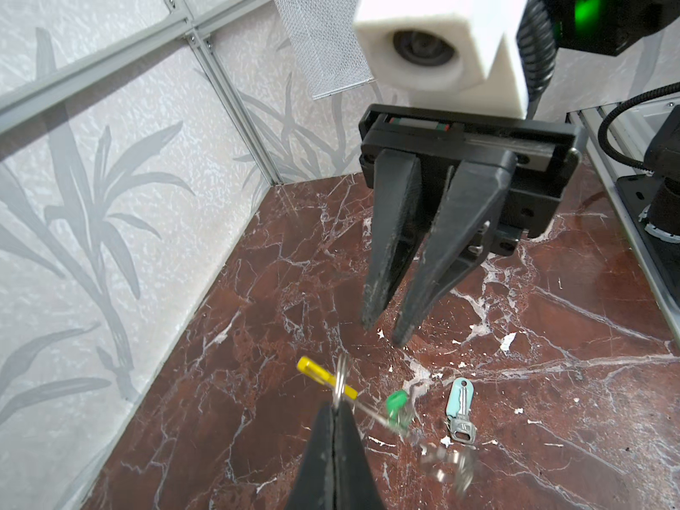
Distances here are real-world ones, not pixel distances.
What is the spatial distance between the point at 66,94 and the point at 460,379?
65.4cm

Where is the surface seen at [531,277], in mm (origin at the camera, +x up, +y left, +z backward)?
(-29, -260, -393)

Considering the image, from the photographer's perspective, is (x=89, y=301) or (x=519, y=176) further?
(x=89, y=301)

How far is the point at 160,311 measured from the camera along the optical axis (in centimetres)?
55.9

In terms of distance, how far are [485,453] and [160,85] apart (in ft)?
2.547

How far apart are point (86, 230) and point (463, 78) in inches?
23.02

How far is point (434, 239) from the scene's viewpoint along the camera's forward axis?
12.4 cm

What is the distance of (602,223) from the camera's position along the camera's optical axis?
0.408 metres

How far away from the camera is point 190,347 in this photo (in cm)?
52.5

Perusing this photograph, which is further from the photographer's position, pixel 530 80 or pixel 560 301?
pixel 560 301

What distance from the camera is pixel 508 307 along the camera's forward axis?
0.377 m

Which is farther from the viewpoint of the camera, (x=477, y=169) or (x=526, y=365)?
(x=526, y=365)

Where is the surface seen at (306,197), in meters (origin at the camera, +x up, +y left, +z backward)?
(0.134, 0.084, -0.717)

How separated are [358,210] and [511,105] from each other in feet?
1.629

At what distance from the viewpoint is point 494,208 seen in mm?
121

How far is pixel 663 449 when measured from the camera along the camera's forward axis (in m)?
0.254

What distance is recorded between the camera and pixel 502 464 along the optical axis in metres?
0.283
